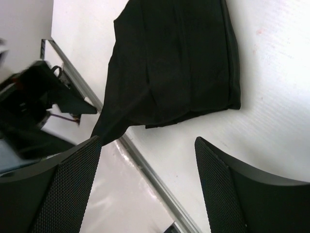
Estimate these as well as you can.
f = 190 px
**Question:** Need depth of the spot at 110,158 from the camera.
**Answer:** 50.9 cm.

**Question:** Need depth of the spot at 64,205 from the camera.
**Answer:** 9.1 cm.

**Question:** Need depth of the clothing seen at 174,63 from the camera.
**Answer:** 23.0 cm.

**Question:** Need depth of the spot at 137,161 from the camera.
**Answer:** 43.1 cm.

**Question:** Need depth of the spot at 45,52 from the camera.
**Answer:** 77.8 cm.

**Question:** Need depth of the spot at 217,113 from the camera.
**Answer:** 27.3 cm.

